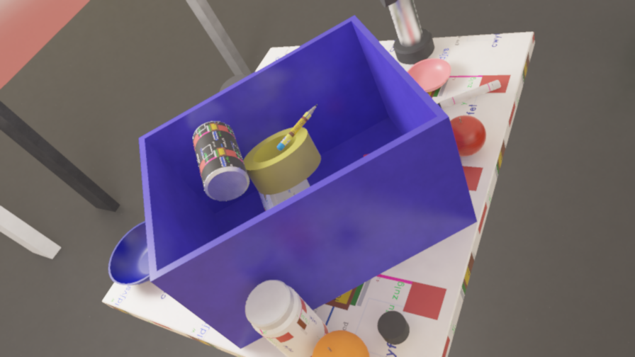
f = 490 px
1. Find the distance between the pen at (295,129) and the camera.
around 30.0 inches
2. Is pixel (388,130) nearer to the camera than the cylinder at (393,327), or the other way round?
the cylinder at (393,327)
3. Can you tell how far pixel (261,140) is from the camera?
around 33.9 inches
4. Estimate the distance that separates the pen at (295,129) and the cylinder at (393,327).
around 12.9 inches
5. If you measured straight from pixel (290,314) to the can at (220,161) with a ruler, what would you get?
around 9.5 inches
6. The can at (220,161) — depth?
around 27.4 inches
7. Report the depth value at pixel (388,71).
around 27.7 inches
